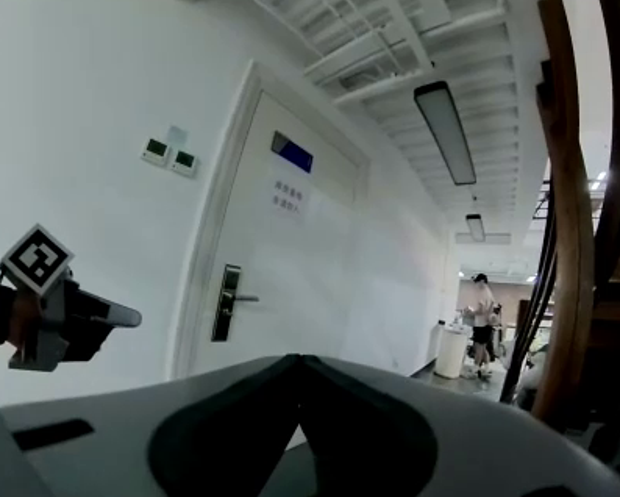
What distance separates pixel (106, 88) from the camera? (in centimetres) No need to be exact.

approximately 55 cm

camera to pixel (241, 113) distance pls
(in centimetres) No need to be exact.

approximately 92 cm

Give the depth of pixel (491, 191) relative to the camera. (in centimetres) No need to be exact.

approximately 244 cm

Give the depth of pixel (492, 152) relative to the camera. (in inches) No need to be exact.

approximately 70 in

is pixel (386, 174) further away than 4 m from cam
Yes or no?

no

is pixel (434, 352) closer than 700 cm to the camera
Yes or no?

yes

